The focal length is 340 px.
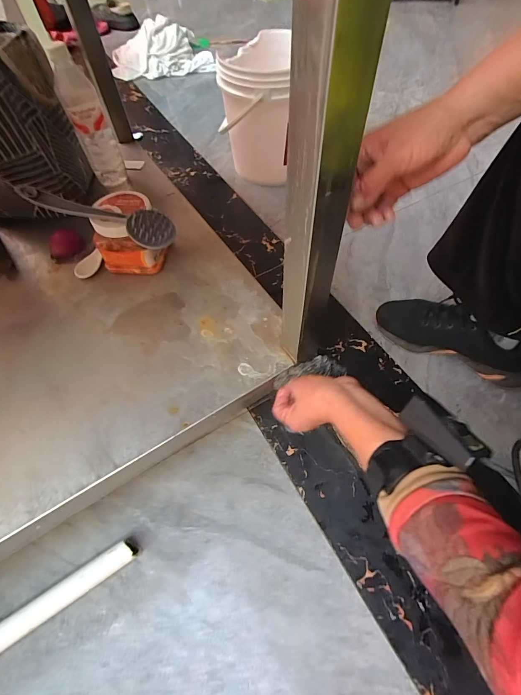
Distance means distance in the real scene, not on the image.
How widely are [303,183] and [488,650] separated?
0.32m

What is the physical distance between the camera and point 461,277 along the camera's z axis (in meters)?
0.50

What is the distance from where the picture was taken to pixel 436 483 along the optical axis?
269mm

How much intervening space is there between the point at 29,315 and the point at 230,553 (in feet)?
1.56

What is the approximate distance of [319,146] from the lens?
0.690 feet

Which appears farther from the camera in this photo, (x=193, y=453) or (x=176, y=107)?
(x=176, y=107)

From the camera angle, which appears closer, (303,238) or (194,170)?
(303,238)

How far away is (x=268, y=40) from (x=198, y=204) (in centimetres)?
45.7

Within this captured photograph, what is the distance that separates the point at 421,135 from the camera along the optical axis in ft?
0.91

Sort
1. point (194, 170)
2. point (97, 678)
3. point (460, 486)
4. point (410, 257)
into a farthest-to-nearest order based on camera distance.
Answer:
1. point (194, 170)
2. point (410, 257)
3. point (97, 678)
4. point (460, 486)

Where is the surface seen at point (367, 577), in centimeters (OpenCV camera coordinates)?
(15.5, 33.2, 49.7)

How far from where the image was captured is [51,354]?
484 millimetres

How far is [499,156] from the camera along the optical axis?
0.41 metres

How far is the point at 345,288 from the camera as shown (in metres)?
0.71

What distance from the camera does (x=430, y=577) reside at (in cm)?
23.8

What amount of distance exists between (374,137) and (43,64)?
0.63 metres

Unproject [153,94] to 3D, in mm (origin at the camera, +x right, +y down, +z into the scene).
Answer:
(-436, -1029, 1330)

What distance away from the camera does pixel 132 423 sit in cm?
42.2

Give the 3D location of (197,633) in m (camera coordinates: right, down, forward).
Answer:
(-0.084, 0.386, 0.472)

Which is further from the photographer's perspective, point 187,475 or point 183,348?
point 187,475

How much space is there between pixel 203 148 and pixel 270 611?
116.9 centimetres

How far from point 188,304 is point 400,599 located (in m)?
0.52

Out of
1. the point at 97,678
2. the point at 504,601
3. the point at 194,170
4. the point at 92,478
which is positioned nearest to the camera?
the point at 504,601
